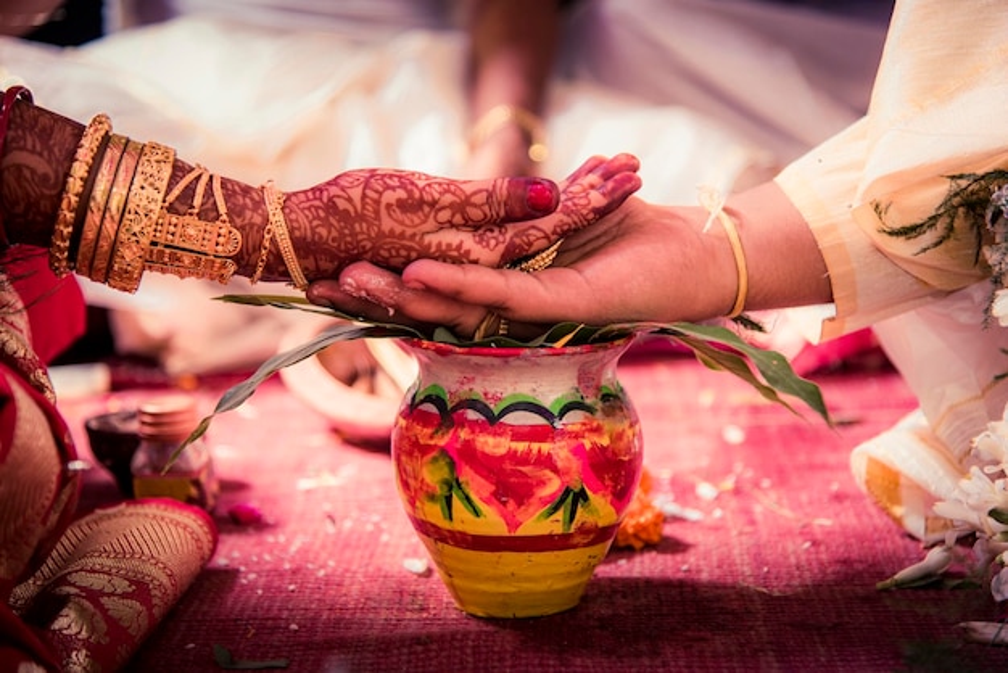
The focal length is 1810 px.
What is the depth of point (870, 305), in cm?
92.1
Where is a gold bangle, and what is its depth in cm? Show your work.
Pixel: (74, 192)
Opposite edges: (53, 272), (99, 115)
Size in pixels = sqrt((99 - 53)^2 + (272 - 115)^2) = 164 px
Real size ≈ 7.6 cm
Distance from the camera = focal length * real size / size in pixels = 1810 * 7.6 / 164 = 83.9 cm
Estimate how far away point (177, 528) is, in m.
0.92
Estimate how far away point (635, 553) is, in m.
0.96
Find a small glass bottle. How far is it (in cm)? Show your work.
Pixel: (161, 448)
Opposite edges: (156, 398), (189, 503)
Size in pixels = sqrt((189 - 156)^2 + (503 - 398)^2) = 110 px
Real size ≈ 6.2 cm
Distance from the camera = focal length * real size / size in pixels = 1810 * 6.2 / 110 = 102.0 cm
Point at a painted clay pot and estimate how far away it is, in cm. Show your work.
Pixel: (517, 469)
Opposite edges: (514, 614), (517, 350)
Size in pixels = sqrt((517 - 514)^2 + (614 - 350)^2) = 264 px
Real size ≈ 12.0 cm
Distance from the camera = focal length * real size / size in pixels = 1810 * 12.0 / 264 = 82.3 cm
